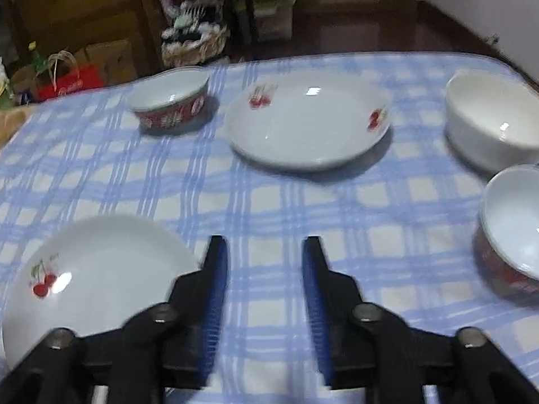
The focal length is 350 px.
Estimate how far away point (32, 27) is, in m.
1.342
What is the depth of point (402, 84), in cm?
44.8
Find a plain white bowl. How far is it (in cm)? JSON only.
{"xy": [502, 125], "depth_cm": 33.2}
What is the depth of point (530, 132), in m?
0.301
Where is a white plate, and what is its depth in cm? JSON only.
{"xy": [301, 120], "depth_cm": 41.3}
